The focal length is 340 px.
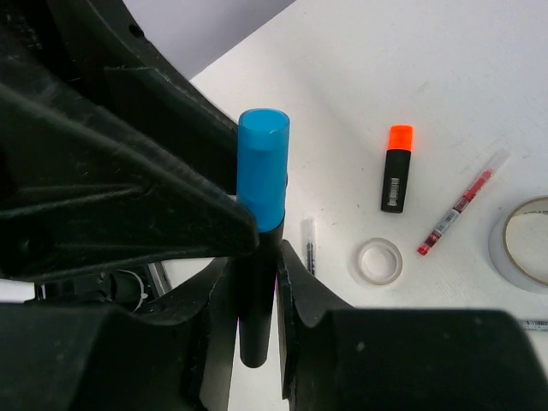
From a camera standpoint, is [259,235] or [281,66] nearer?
[259,235]

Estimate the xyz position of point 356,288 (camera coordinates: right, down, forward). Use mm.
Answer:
(92, 87, 375)

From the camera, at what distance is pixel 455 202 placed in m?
0.365

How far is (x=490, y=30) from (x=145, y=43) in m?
0.449

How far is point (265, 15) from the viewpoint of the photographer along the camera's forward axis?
0.557 metres

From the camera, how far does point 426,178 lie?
383 millimetres

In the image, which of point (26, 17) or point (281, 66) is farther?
point (281, 66)

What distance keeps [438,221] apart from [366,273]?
0.097 meters

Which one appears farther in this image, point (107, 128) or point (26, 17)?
point (26, 17)

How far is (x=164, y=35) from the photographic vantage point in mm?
519

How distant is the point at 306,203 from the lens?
424 millimetres

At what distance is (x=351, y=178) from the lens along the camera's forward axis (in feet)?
1.356

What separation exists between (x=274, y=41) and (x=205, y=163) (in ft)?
1.504

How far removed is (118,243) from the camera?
0.100 metres

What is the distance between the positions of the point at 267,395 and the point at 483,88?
17.05 inches

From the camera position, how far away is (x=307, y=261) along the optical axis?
397 millimetres

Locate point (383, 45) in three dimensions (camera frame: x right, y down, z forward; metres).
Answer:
(0.148, -0.223, 0.451)
